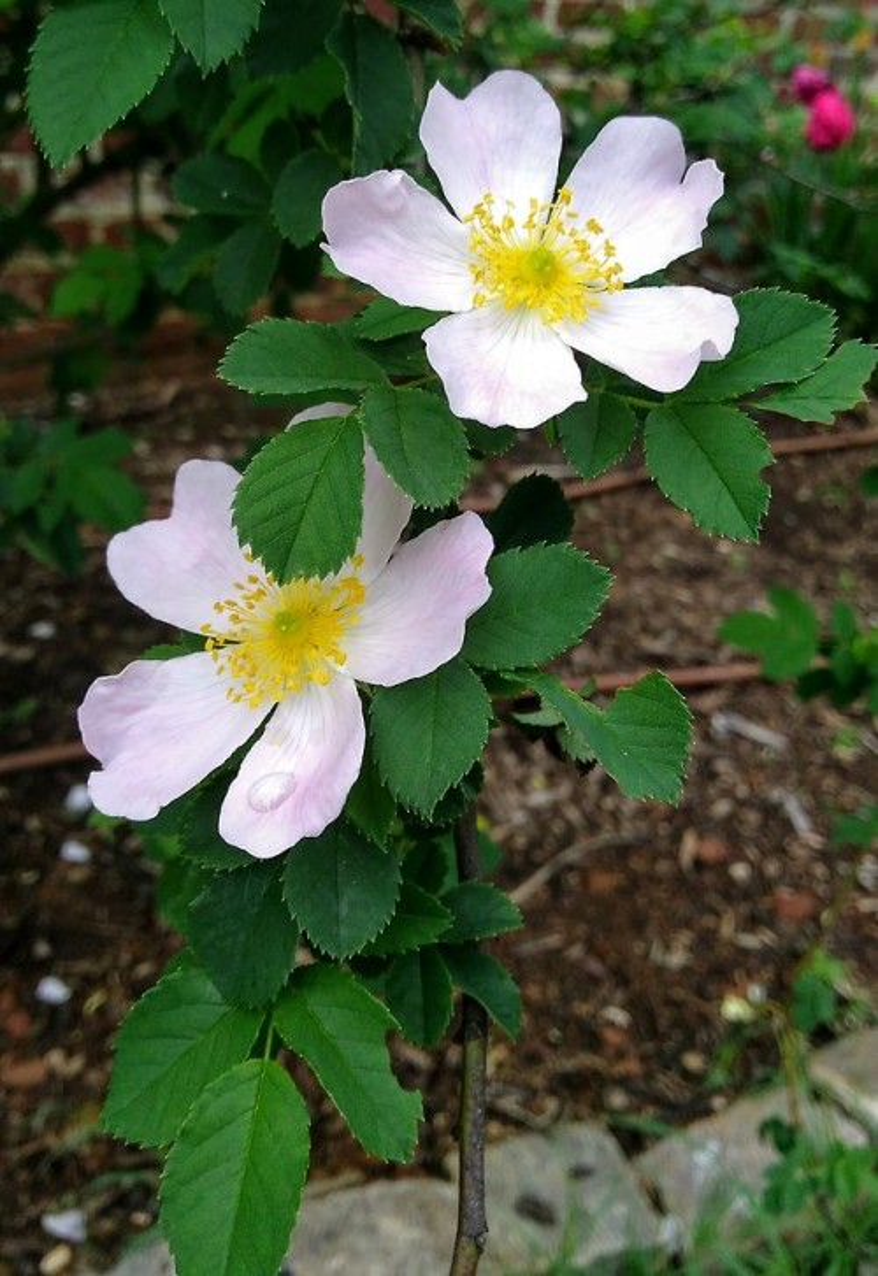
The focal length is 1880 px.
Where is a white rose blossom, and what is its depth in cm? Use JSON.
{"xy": [538, 253], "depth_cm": 29.2}
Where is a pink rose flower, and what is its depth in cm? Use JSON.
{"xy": [269, 657], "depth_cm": 29.5}
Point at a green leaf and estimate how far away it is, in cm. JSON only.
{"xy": [350, 1057], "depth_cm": 28.9}
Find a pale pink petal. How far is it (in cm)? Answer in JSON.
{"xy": [160, 732], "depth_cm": 28.5}
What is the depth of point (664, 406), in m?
0.285
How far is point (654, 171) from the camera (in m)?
0.294
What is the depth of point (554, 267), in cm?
29.1
